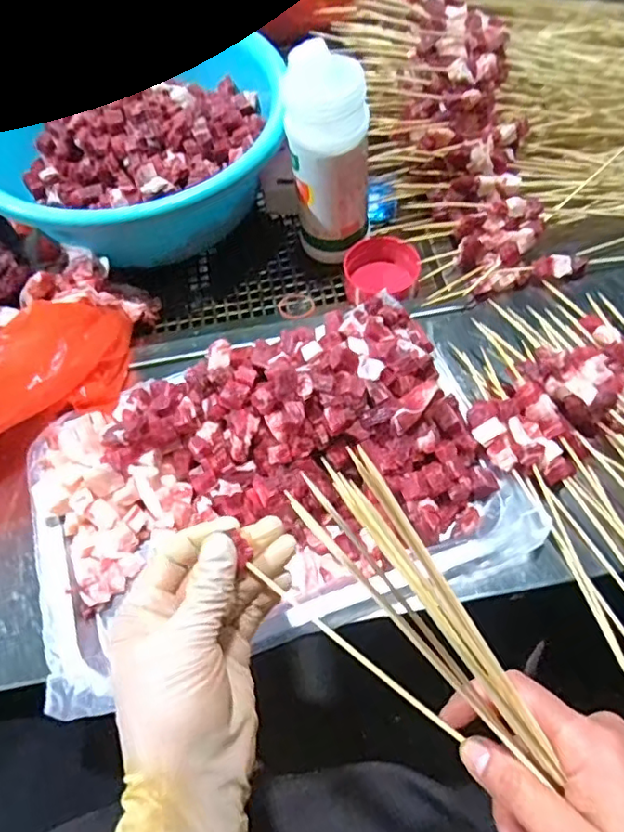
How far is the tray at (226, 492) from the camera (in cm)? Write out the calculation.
Endpoints: (45, 682), (548, 521)
Actual span ~ 34.9 cm
Span in pixels = sqrt((548 - 45)**2 + (682 - 521)**2) = 528 px
Focal length ~ 580 px
Distance from the camera = focal length * actual span / span in pixels = 580 * 34.9 / 528 = 38.3 cm
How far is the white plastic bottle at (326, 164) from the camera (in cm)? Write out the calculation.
Endpoints: (322, 38), (322, 262)
Actual span ~ 18.6 cm
Span in pixels = 262 - 38 = 224 px
Distance from the camera = focal length * actual span / span in pixels = 580 * 18.6 / 224 = 48.2 cm
